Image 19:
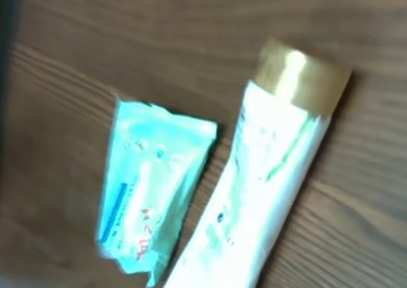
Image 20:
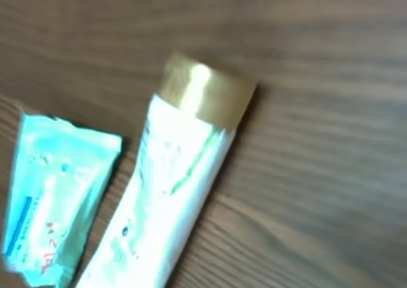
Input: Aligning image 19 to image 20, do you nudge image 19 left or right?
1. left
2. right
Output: 1.
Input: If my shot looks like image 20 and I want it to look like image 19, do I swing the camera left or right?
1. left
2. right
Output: 1.
